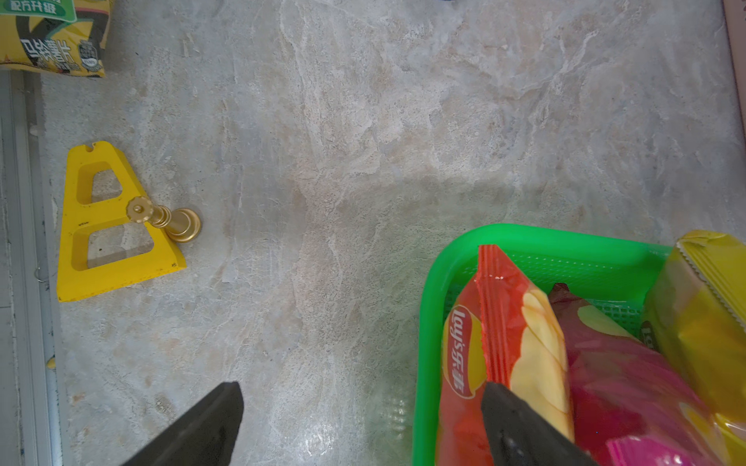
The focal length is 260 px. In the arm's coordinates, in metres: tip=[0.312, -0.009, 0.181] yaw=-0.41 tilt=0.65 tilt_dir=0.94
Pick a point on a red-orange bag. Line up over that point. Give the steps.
Red-orange bag: at (501, 314)
Where the gripper would land: (335, 326)
Offset right in the picture ~ 0.062 m
Offset up in the picture ~ 0.024 m
Picture right, in the arm's axes = (cos(yaw), sin(yaw)) = (cos(-0.41), sin(-0.41)) = (0.917, -0.399)
Picture up, in the arm's axes = (-sin(yaw), cos(yaw)) = (0.399, 0.917)
Move = offset right * picture right + offset up * picture up = 0.062 * (0.917, -0.399) + 0.024 * (0.399, 0.917) = (0.066, -0.003) m
Goal = tip + move = (0.312, -0.009) + (0.066, -0.003) = (0.378, -0.012) m
Distance to move = sqrt(0.066**2 + (-0.003)**2) = 0.066 m
Lined up to begin with (within 0.02 m)? 0.066 >= 0.02, so no
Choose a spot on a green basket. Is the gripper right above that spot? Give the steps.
Green basket: at (607, 269)
Where the gripper would land: (335, 326)
Offset right in the picture ~ 0.221 m
Offset up in the picture ~ 0.049 m
Picture right, in the arm's axes = (cos(yaw), sin(yaw)) = (cos(-0.41), sin(-0.41)) = (0.917, -0.399)
Picture up, in the arm's axes = (-sin(yaw), cos(yaw)) = (0.399, 0.917)
Move = offset right * picture right + offset up * picture up = 0.221 * (0.917, -0.399) + 0.049 * (0.399, 0.917) = (0.222, -0.043) m
Goal = tip + move = (0.312, -0.009) + (0.222, -0.043) = (0.534, -0.052) m
Distance to move = sqrt(0.222**2 + (-0.043)**2) = 0.226 m
Lined up (within 0.02 m)? 0.226 >= 0.02, so no
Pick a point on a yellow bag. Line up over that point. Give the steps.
Yellow bag: at (53, 33)
Where the gripper would land: (335, 326)
Offset right in the picture ~ -0.222 m
Offset up in the picture ~ 0.219 m
Picture right, in the arm's axes = (cos(yaw), sin(yaw)) = (cos(-0.41), sin(-0.41)) = (0.917, -0.399)
Picture up, in the arm's axes = (-sin(yaw), cos(yaw)) = (0.399, 0.917)
Move = offset right * picture right + offset up * picture up = -0.222 * (0.917, -0.399) + 0.219 * (0.399, 0.917) = (-0.116, 0.289) m
Goal = tip + move = (0.312, -0.009) + (-0.116, 0.289) = (0.196, 0.280) m
Distance to move = sqrt((-0.116)**2 + 0.289**2) = 0.311 m
Lined up to begin with (within 0.02 m)? 0.311 >= 0.02, so no
